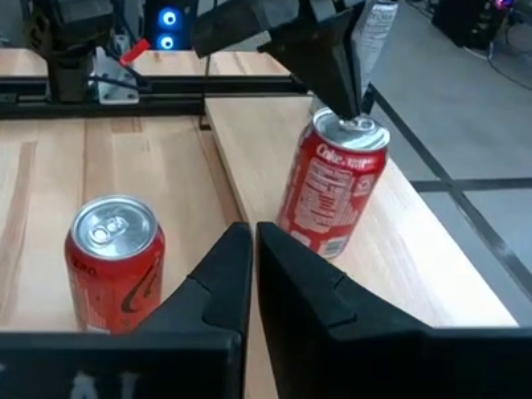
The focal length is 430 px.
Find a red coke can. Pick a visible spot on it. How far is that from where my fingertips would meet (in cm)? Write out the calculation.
Where the fingertips would meet: at (262, 244), depth ≈ 10.9 cm
Red coke can: at (342, 154), depth ≈ 29.3 cm
Ahead = object depth − fingertip depth = 29.3 − 10.9 = 18.4 cm
Right of the fingertips ≈ 7.2 cm
Down from the fingertips ≈ -3.0 cm
Straight-line distance = √(ahead² + right² + down²) = √(18.4² + 7.2² + (-3.0)²) = 20.0 cm
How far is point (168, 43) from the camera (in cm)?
203.2
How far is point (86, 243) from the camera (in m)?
0.265
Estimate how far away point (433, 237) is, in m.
0.416
